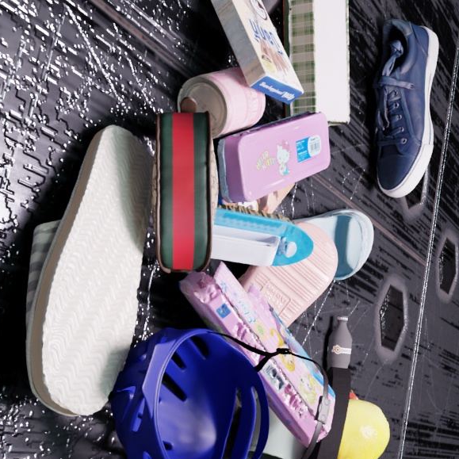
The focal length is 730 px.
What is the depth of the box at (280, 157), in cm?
84.8
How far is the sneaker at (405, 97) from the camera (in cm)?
116.9
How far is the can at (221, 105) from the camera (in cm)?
78.3
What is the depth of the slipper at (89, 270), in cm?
64.5
